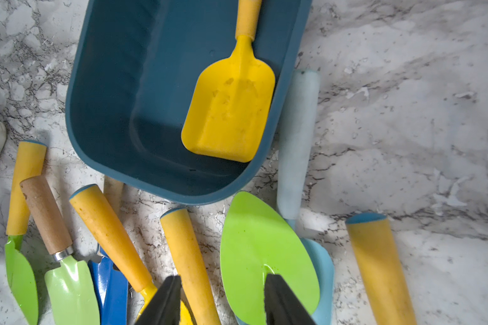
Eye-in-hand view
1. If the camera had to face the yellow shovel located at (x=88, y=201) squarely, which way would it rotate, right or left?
Left
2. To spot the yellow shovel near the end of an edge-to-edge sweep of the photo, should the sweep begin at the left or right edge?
Right
